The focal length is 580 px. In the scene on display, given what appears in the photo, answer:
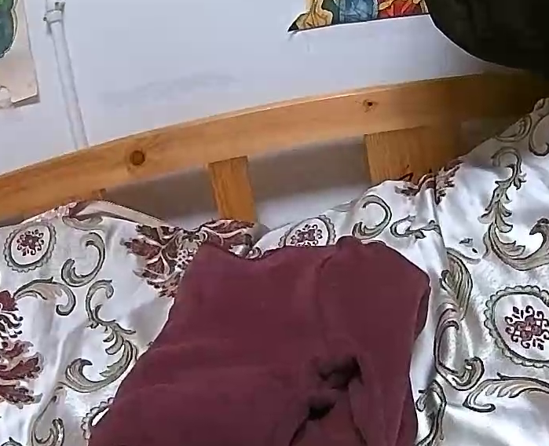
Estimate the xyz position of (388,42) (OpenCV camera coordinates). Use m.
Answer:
(0.145, -0.244, 0.747)

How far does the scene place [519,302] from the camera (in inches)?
17.94

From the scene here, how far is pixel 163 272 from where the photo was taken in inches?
26.73

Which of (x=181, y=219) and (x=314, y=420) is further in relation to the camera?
(x=181, y=219)

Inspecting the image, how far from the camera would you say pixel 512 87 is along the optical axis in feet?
2.24

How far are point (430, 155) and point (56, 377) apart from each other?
50.1 centimetres

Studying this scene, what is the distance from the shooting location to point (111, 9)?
755 millimetres

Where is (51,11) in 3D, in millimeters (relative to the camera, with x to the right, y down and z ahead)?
(-316, -310, 755)

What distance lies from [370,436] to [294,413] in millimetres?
49

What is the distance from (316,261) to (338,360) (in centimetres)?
14.2

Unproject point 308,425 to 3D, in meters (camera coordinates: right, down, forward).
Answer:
(0.020, 0.121, 0.336)

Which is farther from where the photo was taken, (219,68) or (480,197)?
(219,68)

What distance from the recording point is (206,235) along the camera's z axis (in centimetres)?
71.4

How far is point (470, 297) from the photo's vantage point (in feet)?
1.56

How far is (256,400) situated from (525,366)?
0.685 ft

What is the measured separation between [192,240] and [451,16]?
399mm

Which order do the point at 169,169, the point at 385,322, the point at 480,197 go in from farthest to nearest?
the point at 169,169, the point at 480,197, the point at 385,322

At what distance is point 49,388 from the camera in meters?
0.52

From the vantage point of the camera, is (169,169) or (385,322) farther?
(169,169)

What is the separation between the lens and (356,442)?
337 millimetres

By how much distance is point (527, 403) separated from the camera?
363 mm

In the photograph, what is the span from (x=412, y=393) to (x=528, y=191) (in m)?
0.26

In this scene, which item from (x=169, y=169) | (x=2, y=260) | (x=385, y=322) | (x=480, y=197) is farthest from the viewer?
(x=169, y=169)
